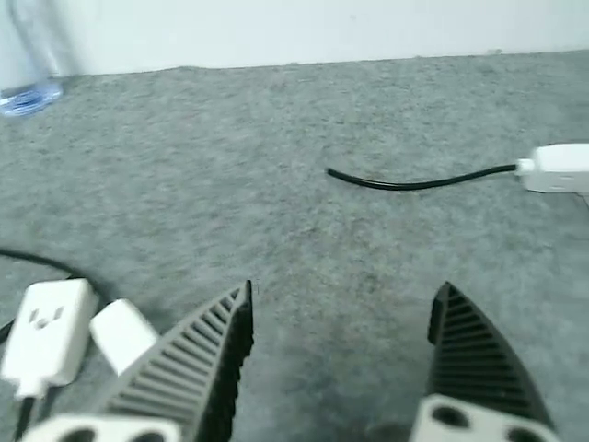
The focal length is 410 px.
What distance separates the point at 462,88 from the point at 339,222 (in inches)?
7.98

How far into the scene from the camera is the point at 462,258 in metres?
0.246

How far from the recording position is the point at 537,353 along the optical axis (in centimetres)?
20.5

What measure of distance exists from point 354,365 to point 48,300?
0.157m

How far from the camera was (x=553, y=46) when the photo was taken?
417mm

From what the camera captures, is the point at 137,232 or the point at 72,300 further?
the point at 137,232

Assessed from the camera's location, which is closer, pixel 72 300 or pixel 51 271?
pixel 72 300

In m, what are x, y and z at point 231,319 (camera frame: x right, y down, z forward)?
(-0.015, 0.024, 0.103)

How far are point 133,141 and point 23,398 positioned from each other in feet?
0.683

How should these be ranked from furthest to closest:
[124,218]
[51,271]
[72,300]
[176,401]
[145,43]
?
[145,43] > [124,218] > [51,271] > [72,300] > [176,401]

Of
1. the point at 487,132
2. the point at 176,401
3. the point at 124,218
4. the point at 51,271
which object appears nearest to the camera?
the point at 176,401

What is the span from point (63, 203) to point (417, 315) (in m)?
0.244

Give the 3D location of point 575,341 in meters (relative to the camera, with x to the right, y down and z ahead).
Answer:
(0.142, 0.060, 0.208)

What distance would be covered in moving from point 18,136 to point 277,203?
0.769 ft

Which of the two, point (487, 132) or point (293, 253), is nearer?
point (293, 253)

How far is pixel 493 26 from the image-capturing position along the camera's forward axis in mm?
404

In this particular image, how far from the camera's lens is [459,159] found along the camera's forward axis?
30.8 cm

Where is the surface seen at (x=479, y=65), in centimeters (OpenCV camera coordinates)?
(18.1, -15.1, 40.2)

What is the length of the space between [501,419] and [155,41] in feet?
1.382

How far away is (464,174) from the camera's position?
0.972 ft

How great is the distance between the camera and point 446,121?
1.122 feet

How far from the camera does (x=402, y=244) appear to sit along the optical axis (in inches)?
10.01

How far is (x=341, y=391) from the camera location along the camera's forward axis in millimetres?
195
